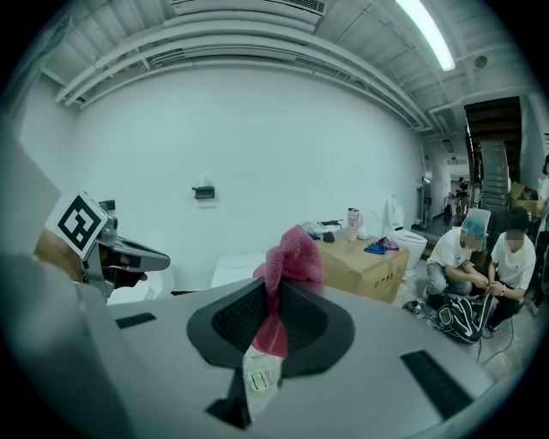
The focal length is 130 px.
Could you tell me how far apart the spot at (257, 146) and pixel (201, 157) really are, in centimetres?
50.9 cm
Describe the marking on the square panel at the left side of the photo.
Black-and-white fiducial marker pattern
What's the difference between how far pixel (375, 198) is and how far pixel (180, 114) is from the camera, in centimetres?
70.5 cm
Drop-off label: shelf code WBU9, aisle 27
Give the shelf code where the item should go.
Shelf code WBU9
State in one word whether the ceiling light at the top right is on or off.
On
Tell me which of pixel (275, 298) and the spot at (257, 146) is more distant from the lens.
The spot at (257, 146)
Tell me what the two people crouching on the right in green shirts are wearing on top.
The two crouching people are wearing white shirts, not green ones.
